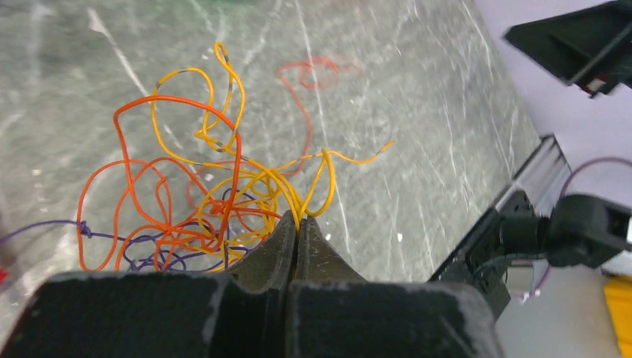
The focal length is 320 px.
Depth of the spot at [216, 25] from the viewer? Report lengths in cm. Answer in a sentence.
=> It's roughly 33.2 centimetres from the lens.
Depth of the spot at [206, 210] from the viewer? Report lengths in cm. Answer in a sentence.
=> It's roughly 29.9 centimetres from the lens.
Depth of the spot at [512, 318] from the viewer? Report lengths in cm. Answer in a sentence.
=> It's roughly 49.3 centimetres from the lens.
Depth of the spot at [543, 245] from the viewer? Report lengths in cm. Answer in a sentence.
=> It's roughly 43.0 centimetres from the lens.
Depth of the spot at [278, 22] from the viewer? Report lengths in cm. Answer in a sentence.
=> It's roughly 37.0 centimetres from the lens.
